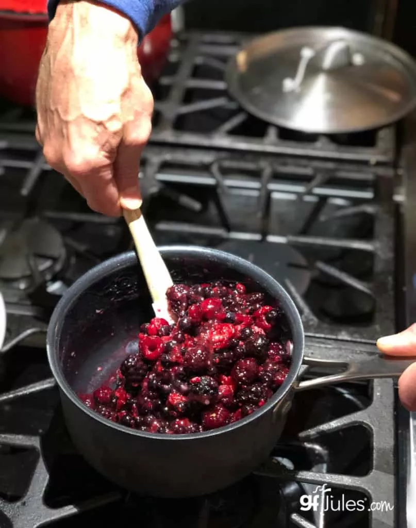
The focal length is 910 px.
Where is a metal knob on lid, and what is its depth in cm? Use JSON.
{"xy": [322, 61], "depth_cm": 105.9}
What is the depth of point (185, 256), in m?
0.716
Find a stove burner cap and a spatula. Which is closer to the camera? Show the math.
Stove burner cap: pixel (274, 260), depth: about 85.0 cm
Spatula: pixel (150, 263), depth: about 69.6 cm
Compare the depths: 69.6 < 85.0
Closer to the camera: spatula
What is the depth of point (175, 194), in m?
0.921
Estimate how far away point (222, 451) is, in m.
0.605
